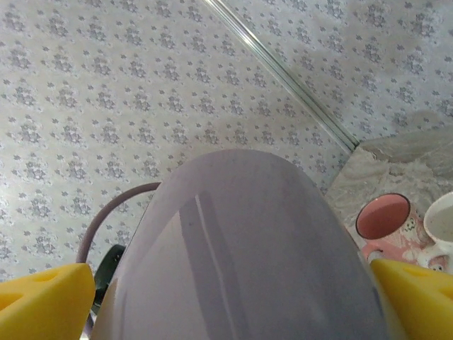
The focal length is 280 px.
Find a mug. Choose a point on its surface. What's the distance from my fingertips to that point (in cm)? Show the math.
Where the fingertips would meet: pixel (230, 275), depth ≈ 9.3 cm
Mug: pixel (389, 223), depth ≈ 44.9 cm
Ahead = object depth − fingertip depth = 44.9 − 9.3 = 35.6 cm
Right of the fingertips ≈ 26.5 cm
Down from the fingertips ≈ 5.2 cm
Straight-line distance = √(ahead² + right² + down²) = √(35.6² + 26.5² + 5.2²) = 44.7 cm
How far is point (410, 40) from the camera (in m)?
0.532
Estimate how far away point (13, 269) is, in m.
0.611
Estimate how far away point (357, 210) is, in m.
0.650
